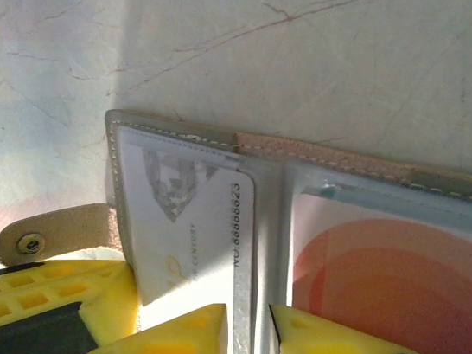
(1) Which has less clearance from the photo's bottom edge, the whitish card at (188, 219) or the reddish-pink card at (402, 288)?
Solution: the reddish-pink card
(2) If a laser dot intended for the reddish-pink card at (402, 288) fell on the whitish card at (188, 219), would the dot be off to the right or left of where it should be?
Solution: left
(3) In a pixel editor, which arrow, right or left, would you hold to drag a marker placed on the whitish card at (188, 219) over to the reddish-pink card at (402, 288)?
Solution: right
